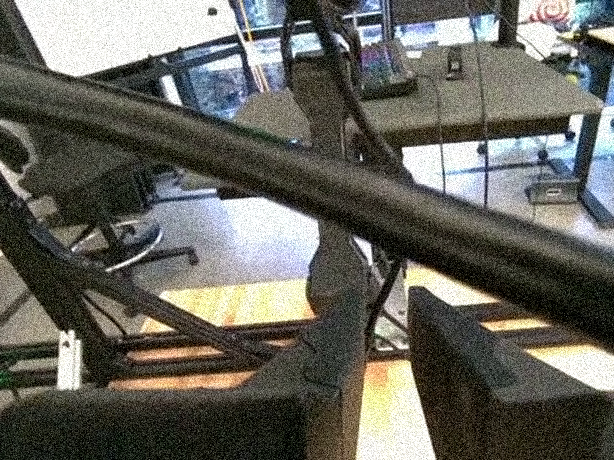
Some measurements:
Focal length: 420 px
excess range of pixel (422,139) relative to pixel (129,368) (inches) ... 4.1
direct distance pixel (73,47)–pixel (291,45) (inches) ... 87.3
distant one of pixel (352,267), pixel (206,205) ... pixel (206,205)
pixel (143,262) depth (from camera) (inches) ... 85.4
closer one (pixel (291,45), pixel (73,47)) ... pixel (291,45)
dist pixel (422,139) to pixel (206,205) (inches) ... 85.1
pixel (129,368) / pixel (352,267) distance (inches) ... 14.5
